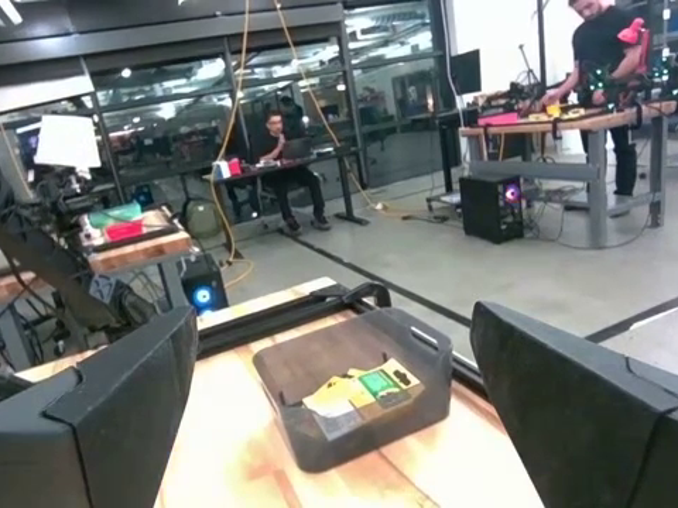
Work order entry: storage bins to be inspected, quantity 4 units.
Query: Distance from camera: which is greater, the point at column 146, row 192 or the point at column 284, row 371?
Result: point at column 146, row 192
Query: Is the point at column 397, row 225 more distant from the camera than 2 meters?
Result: yes
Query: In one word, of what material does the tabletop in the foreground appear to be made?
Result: Wood.
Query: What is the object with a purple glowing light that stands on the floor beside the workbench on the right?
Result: It is a black desktop computer tower.
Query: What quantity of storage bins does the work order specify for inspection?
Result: 4 units.
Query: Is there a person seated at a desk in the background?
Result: Yes, a person is seated at a desk in the background.
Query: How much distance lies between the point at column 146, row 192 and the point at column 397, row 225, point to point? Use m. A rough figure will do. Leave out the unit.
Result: 2.4
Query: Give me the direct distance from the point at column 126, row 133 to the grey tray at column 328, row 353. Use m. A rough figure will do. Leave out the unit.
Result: 4.2
